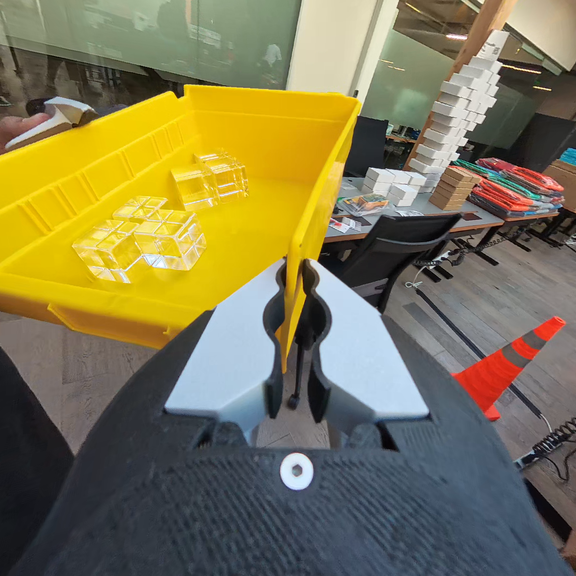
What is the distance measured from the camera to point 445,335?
2.038m

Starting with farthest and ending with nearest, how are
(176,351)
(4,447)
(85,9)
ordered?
(85,9)
(4,447)
(176,351)

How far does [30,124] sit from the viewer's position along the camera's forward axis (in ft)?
0.684

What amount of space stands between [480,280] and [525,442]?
5.926ft

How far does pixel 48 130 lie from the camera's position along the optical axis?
7.92 inches

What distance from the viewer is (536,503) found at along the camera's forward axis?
125.2cm

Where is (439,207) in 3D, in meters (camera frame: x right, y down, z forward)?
(1.152, -0.617, 1.999)

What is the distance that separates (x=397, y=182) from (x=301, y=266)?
6.459ft

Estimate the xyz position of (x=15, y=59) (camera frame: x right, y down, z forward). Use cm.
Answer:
(-207.9, -175.2, 213.2)

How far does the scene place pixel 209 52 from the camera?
2.568 m

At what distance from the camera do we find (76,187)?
21.8 cm

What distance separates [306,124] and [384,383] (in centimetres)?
32.0

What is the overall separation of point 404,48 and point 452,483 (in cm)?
477.3

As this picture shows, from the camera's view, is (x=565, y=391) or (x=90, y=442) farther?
(x=565, y=391)

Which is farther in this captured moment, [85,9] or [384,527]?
[85,9]

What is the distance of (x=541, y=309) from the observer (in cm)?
266.6

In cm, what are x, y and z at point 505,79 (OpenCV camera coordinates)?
(385.4, -370.7, 458.4)

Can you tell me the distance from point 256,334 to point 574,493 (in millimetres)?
2168

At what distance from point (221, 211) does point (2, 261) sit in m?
0.182

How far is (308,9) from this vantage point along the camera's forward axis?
2.661 m

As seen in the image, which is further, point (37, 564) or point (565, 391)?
point (565, 391)

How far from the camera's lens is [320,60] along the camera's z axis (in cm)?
303.1

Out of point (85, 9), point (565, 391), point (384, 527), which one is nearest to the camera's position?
point (384, 527)
